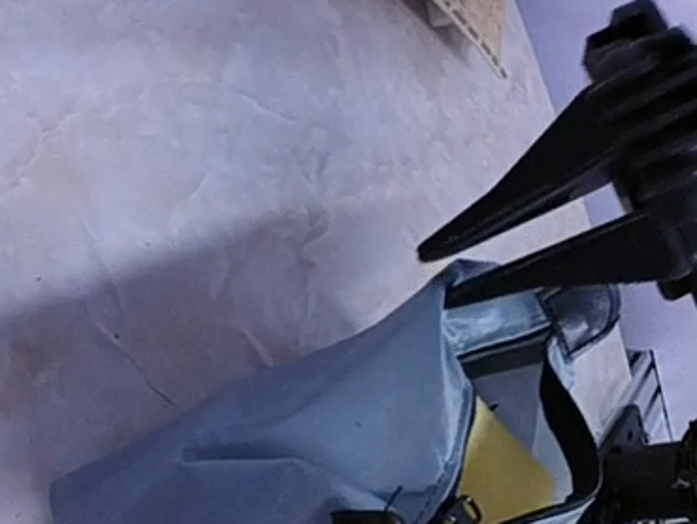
How far off is the spot at pixel (628,393) from whoever took this picture? Give it in centimeters. Roughly is fine.

58

For the spot at pixel (183,212) and the spot at pixel (6,146), which is farther from the camera?

spot at pixel (183,212)

whether the spot at pixel (300,46) is farther from the viewer than the spot at pixel (466,166)
Yes or no?

no

From where the camera stands, is the spot at pixel (615,453) or the spot at pixel (127,57) closer?

spot at pixel (127,57)

The spot at pixel (466,166) and the spot at pixel (628,393): distance? Give it in centimeters. Roughly is fine.

30

